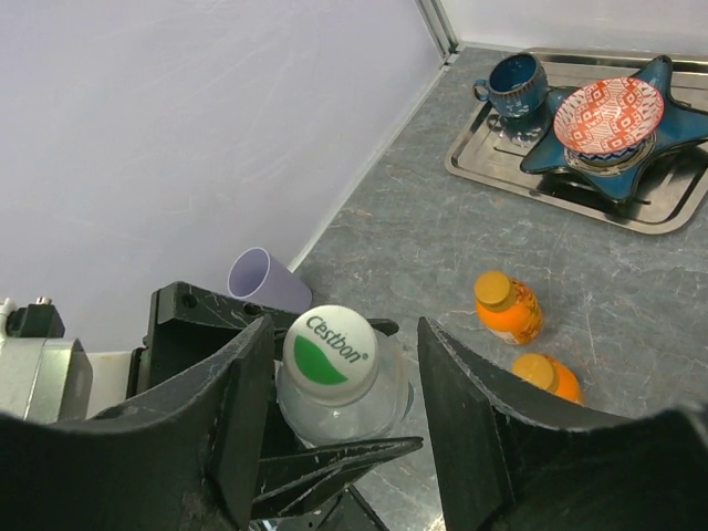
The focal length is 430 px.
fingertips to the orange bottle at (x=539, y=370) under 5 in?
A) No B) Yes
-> A
